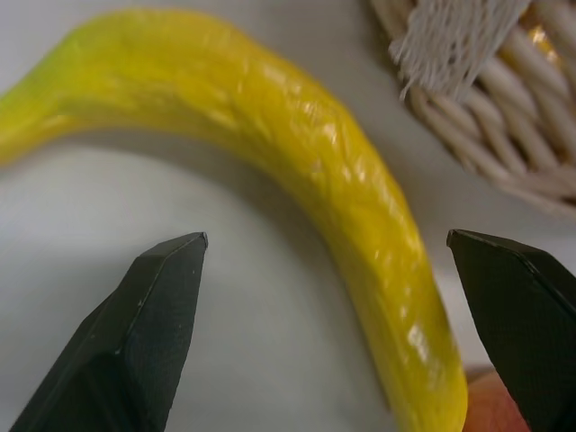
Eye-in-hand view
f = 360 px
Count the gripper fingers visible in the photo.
There are two gripper fingers visible.
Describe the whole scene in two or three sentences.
A shiny yellow banana curves across a plain pale grey surface, between the two dark fingers of a gripper. Part of a light woven basket is in the top right corner, and a reddish rounded object peeks out at the bottom right.
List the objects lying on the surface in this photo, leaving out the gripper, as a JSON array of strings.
["yellow banana", "woven basket", "reddish rounded object"]
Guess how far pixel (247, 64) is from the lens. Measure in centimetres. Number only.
8.1
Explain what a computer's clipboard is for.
A clipboard temporarily holds copied or cut data so that it can be pasted somewhere else.
